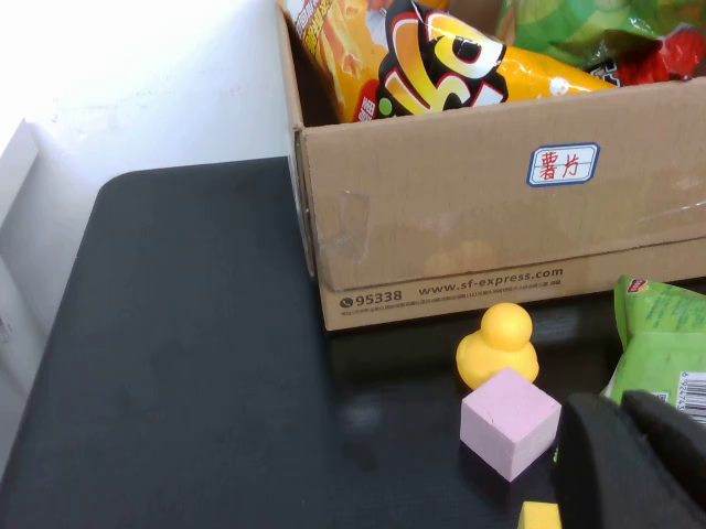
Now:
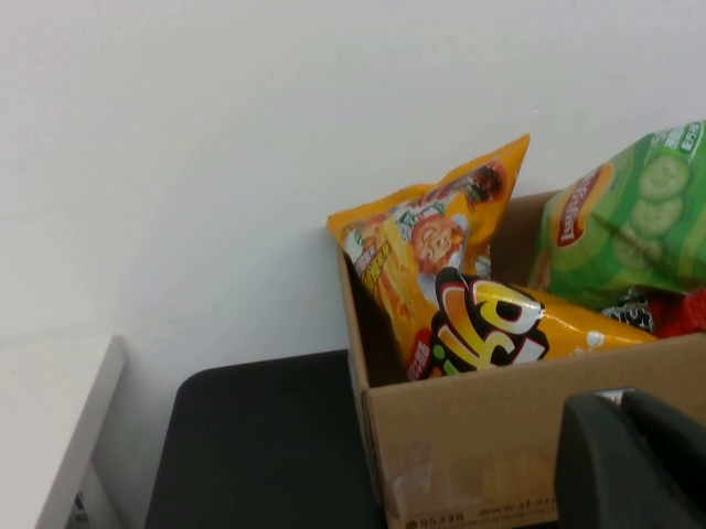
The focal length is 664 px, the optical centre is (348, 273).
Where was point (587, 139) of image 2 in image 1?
out of view
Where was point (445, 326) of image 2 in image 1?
[393, 73]
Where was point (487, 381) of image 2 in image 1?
[438, 123]
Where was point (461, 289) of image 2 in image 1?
[414, 21]
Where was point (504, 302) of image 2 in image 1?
[462, 40]
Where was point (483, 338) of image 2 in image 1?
[436, 85]
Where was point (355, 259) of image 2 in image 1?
[296, 16]
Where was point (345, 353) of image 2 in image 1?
[286, 159]
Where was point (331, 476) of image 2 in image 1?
[264, 267]
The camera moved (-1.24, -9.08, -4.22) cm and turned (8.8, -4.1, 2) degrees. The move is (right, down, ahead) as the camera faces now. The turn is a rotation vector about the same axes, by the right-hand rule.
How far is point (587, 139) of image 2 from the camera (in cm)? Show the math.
Same point in image 1: out of view, so can't triangulate
Depth: about 58.0 cm
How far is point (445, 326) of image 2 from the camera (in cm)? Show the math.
Same point in image 1: (393, 73)
Lens distortion: small
Without the rotation = (393, 73) rotated by (-8.8, 4.1, -2) degrees = (434, 177)
Shift in y = 177 - 326 = -149 px
Pixels from centre = 177 - 273 = -96 px
Depth = (focal length * move down - pixels from centre * move ahead) / shift = (664 * (-9.08) - (-96) * (-4.22)) / (-149) = (-6029.12 - 405.12) / (-149) = -6434.24 / (-149) = 43.2 cm
